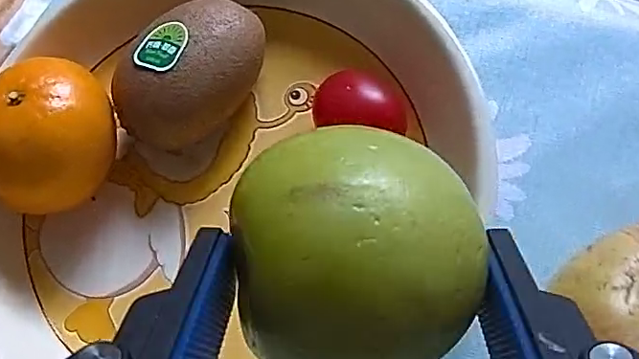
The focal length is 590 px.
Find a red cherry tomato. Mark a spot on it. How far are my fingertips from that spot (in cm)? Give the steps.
Where the fingertips would meet: pixel (353, 259), depth: about 12.9 cm
Red cherry tomato: pixel (350, 97), depth: about 19.6 cm
Forward = object depth - fingertip depth = 19.6 - 12.9 = 6.7 cm
Right of the fingertips: about -0.1 cm
Down from the fingertips: about -3.7 cm
Straight-line distance = sqrt(forward^2 + right^2 + down^2) = sqrt(6.7^2 + (-0.1)^2 + (-3.7)^2) = 7.7 cm
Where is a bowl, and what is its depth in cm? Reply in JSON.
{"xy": [47, 287], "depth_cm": 19.6}
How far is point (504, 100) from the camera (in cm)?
22.3
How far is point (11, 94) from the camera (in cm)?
18.1
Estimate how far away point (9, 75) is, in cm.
18.9
